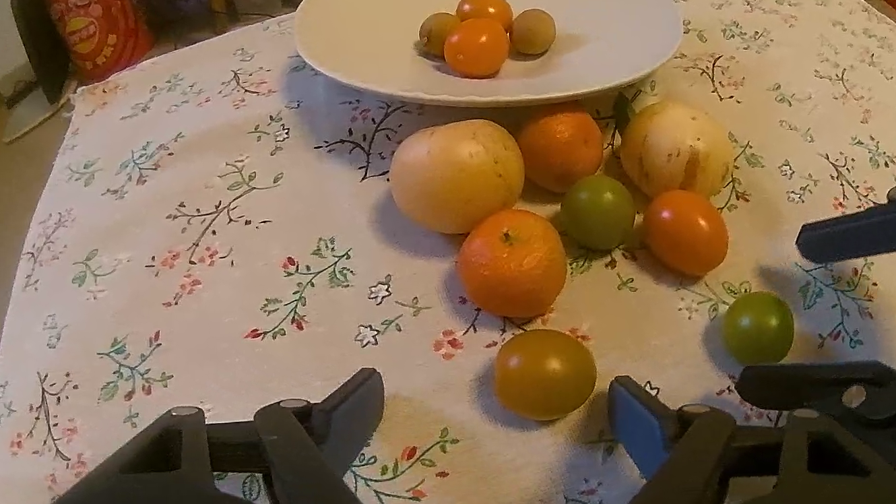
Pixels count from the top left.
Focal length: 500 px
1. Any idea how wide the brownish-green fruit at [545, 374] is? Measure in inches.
1.3 inches
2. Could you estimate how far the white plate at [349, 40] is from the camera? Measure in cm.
24.1 centimeters
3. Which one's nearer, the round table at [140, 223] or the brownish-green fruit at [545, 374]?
the brownish-green fruit
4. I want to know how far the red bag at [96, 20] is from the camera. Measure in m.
0.765 meters
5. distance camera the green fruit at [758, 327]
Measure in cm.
15.6 centimeters
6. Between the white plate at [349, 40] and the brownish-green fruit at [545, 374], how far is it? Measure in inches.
7.9 inches
